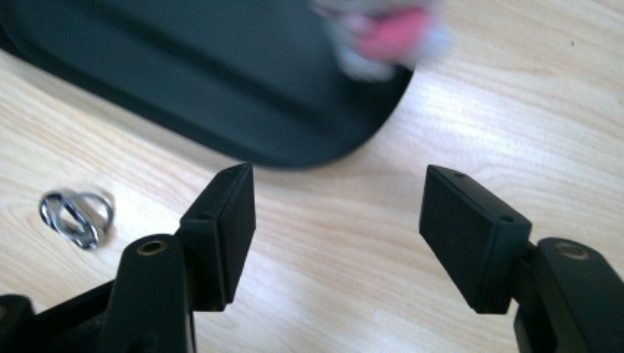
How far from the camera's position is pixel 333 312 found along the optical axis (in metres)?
0.197

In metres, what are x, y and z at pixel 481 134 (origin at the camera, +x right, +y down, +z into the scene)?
(0.107, -0.026, 0.201)

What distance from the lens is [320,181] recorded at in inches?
7.98

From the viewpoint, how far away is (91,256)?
0.678 feet

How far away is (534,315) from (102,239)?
23.0cm

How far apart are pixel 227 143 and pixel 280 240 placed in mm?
71

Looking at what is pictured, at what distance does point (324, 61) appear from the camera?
0.673 feet

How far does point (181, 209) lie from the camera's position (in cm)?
20.6

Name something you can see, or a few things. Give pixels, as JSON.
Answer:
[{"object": "toy", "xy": [381, 34]}]

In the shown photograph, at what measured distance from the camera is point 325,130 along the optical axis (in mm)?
203

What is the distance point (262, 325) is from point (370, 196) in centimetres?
10.5

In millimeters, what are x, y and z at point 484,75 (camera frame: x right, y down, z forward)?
(111, -64, 203)

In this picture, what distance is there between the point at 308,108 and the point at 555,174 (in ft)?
0.523

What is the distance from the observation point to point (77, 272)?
20.6 cm

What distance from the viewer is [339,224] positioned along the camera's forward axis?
0.658ft
